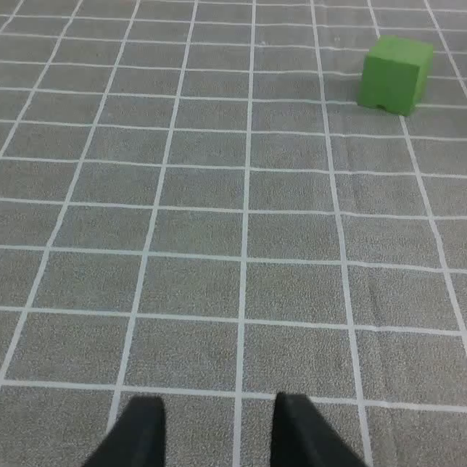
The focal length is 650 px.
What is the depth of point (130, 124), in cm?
41.8
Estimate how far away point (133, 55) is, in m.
0.492
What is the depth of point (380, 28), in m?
0.526
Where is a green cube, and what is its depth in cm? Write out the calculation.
Location: (395, 75)
Opposite edges: (384, 111), (404, 39)
Apparent span = √((404 − 384)² + (111 − 39)²) = 75 px
Real span ≈ 4.9 cm
Distance = focal length × real span / apparent span = 650 × 4.9 / 75 = 42.5 cm
